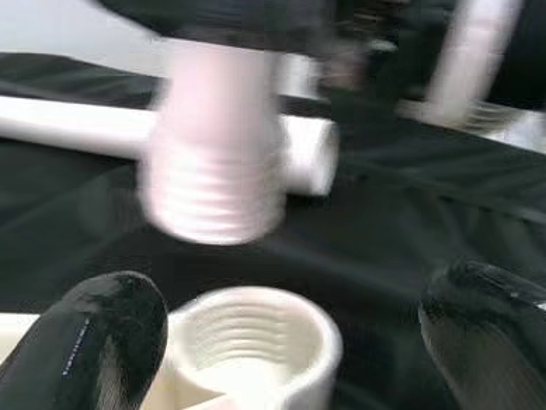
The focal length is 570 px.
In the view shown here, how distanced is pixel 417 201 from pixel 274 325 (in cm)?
18.0

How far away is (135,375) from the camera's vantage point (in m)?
0.08

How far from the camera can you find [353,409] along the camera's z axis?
7.62 inches

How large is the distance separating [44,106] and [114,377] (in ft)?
1.00

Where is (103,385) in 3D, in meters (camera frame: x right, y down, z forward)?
(-0.021, 0.022, 0.068)

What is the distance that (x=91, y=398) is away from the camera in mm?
63

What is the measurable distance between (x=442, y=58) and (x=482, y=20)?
17 millimetres

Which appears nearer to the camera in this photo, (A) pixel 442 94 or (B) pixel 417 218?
(A) pixel 442 94

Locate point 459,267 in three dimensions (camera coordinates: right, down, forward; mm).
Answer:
(31, 11, 97)

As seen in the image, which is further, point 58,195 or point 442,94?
point 58,195

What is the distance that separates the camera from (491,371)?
0.08m

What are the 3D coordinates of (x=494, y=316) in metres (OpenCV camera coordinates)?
(0.030, 0.015, 0.076)

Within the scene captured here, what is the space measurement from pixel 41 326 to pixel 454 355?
62mm

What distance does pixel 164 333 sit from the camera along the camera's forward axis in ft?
0.31

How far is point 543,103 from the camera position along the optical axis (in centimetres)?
13.4

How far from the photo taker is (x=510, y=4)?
120 mm

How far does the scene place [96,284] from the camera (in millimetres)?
86

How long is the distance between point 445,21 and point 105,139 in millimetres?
233

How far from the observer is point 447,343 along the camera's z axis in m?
0.09

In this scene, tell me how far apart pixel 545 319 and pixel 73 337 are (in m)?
0.06
